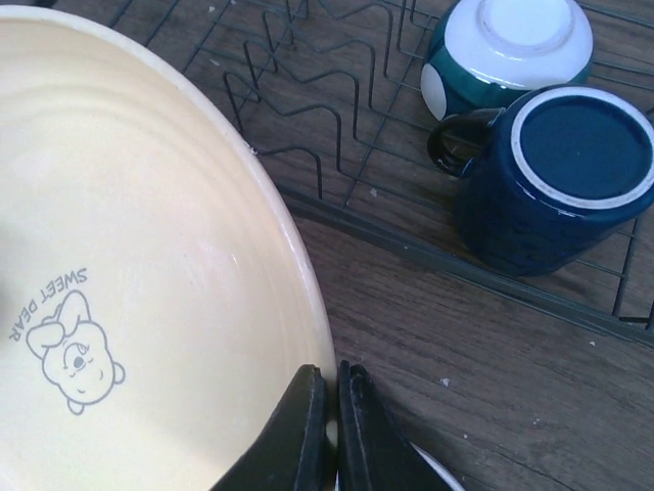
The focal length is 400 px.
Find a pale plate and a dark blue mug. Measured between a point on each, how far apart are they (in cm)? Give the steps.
Pale plate: at (161, 311), depth ~ 12.5 cm
Dark blue mug: at (559, 173), depth ~ 19.1 cm
Difference in the image plane ~ 17.4 cm
Depth difference = 19.1 - 12.5 = 6.6 cm
Total distance = sqrt(difference in the image plane**2 + depth difference**2) = sqrt(17.4**2 + 6.6**2) = 18.6 cm
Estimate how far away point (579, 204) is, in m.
0.18
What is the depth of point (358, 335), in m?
0.28
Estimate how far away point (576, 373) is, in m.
0.27
